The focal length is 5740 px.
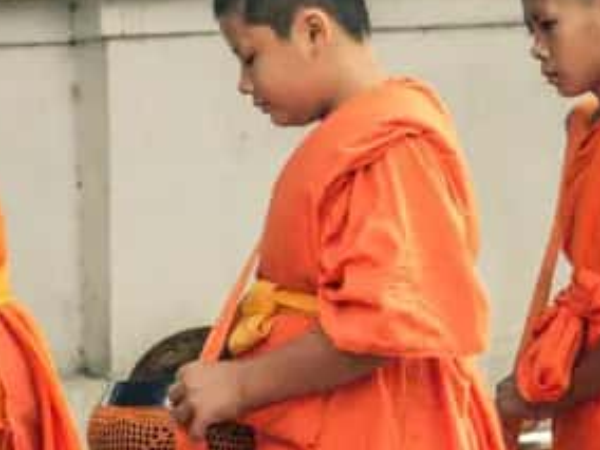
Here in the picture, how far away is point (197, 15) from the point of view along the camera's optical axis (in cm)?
1512

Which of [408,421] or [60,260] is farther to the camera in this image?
[60,260]

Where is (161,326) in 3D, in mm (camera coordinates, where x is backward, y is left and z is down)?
(-15105, 364, 267)

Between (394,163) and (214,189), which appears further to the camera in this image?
(214,189)

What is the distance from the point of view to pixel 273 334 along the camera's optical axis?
11.0 meters

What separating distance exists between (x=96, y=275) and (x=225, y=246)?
406 millimetres

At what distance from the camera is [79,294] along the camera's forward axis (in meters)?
15.1

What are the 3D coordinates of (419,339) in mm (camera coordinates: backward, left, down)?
(-10622, -221, 211)

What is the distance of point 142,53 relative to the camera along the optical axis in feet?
49.2

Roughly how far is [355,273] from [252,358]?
1.32 feet

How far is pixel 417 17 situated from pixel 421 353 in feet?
16.7

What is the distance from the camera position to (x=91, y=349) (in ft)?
49.5

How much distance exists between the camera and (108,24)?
14.9m

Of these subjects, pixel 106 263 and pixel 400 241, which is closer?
pixel 400 241

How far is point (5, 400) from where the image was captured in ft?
34.0

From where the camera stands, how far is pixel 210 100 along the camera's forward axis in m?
15.2

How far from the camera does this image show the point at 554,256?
1235 cm

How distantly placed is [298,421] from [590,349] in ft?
4.34

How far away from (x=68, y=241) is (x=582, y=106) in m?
2.76

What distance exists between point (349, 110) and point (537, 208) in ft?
16.8

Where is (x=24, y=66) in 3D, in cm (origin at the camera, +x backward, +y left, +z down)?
(-1499, 72, -41)
